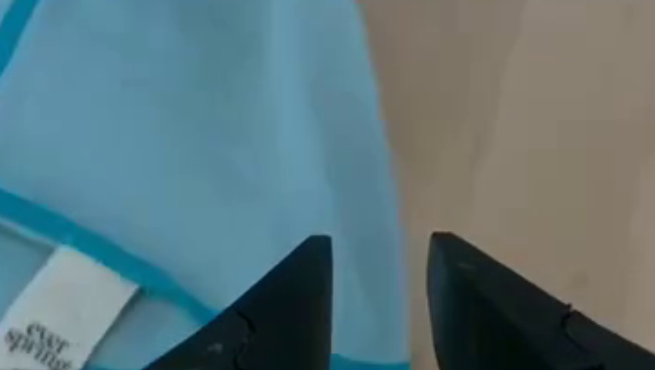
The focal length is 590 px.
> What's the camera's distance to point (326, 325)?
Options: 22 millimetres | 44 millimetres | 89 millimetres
89 millimetres
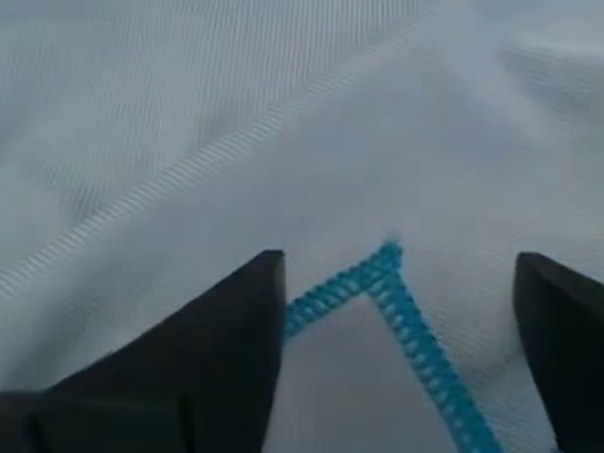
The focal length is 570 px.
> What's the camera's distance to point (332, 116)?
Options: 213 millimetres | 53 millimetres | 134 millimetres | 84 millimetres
134 millimetres
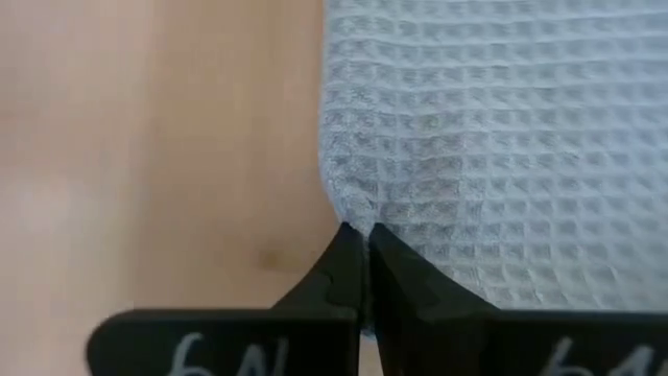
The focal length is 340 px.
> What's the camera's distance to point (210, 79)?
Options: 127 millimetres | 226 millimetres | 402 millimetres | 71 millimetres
127 millimetres
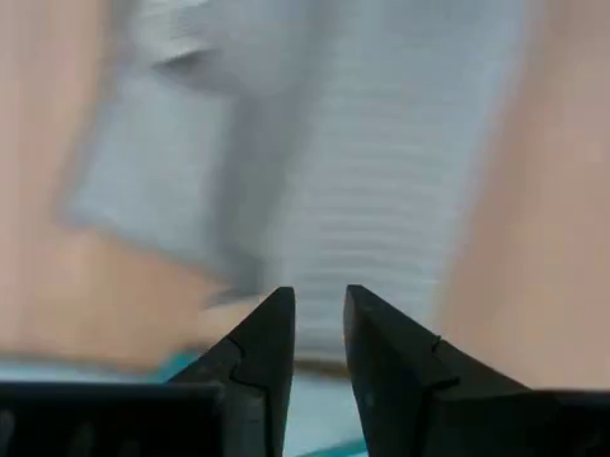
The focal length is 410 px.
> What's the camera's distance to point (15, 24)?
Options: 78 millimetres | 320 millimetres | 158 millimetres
158 millimetres
